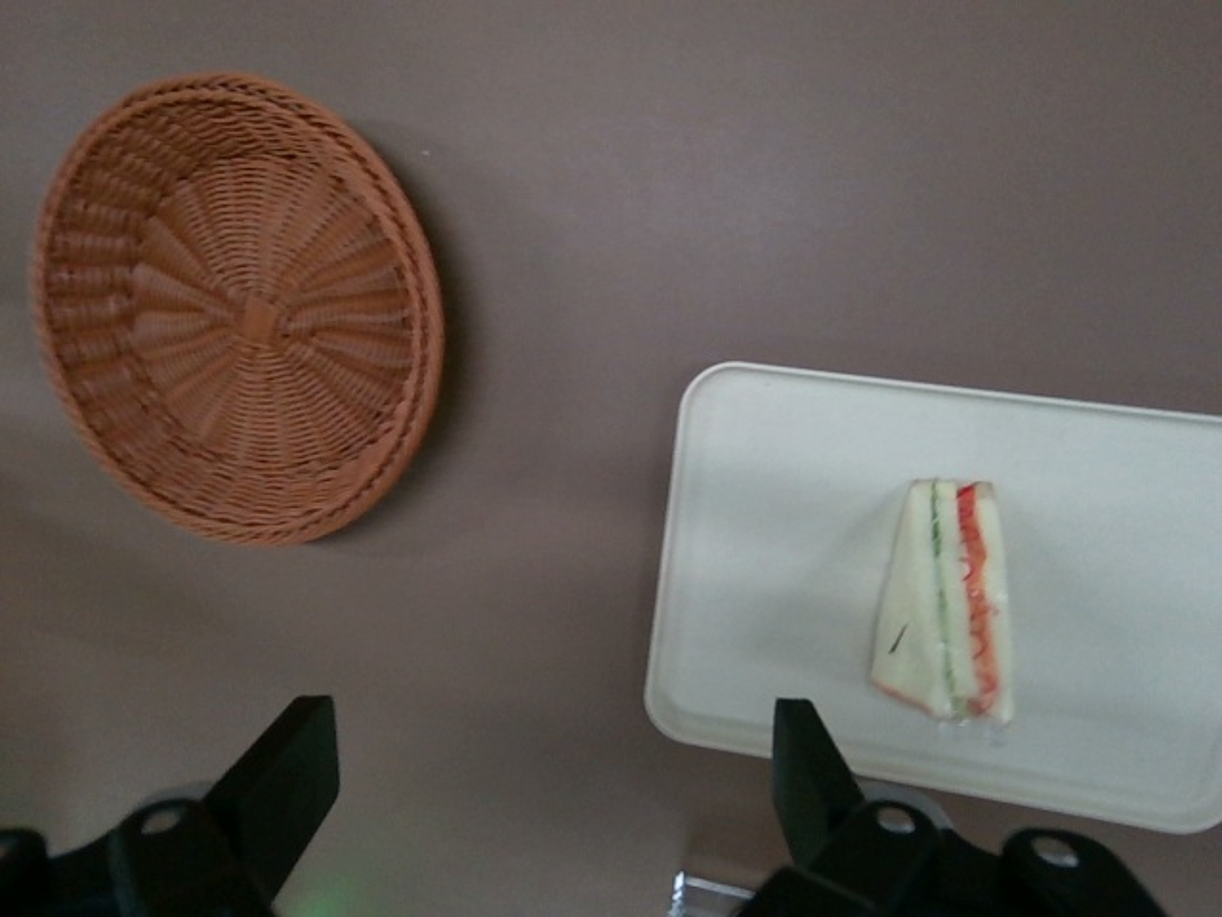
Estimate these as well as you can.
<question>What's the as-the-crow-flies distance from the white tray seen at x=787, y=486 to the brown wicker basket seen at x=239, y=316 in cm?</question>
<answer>38.9cm</answer>
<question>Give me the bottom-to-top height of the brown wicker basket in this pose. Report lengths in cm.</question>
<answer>5.9cm</answer>
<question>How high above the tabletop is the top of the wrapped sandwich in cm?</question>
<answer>10.5cm</answer>
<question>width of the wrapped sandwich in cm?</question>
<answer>7.4cm</answer>
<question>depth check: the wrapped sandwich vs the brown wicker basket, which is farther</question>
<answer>the brown wicker basket</answer>
